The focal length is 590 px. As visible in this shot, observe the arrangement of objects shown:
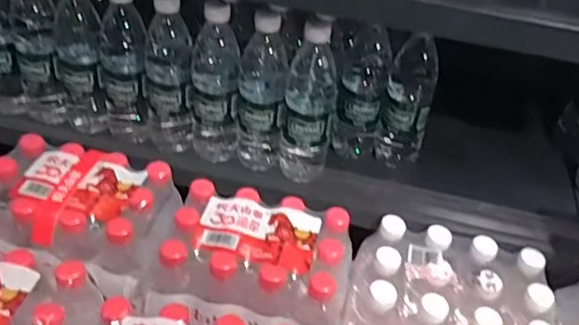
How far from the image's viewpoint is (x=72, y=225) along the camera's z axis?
2.354 feet

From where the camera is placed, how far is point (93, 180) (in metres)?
0.767

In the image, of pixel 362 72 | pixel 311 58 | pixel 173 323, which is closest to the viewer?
pixel 173 323

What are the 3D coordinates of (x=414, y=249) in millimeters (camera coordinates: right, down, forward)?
(157, 110, 735)

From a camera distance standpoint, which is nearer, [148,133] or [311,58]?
[311,58]

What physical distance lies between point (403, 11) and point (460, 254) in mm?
323

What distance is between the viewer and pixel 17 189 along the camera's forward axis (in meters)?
0.742

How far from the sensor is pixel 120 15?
76.1 centimetres

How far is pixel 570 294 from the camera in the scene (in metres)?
0.738

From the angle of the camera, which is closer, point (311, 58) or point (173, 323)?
point (173, 323)

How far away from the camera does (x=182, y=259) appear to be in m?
0.698

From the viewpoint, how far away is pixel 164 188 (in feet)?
2.638

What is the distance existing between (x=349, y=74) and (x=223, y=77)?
175mm

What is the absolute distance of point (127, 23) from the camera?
76.4 cm

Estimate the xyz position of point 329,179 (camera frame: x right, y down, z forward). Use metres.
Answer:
(0.057, 0.024, 0.831)

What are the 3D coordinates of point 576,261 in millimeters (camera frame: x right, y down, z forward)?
(372, 128, 756)

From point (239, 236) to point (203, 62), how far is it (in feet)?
0.761

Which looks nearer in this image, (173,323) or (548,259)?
(173,323)

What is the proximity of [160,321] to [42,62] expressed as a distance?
0.419 meters

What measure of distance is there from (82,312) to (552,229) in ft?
2.001

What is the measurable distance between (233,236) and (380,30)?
12.87 inches

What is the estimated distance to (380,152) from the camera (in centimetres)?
88.7

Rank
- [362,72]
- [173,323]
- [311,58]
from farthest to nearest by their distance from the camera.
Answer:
[362,72], [311,58], [173,323]
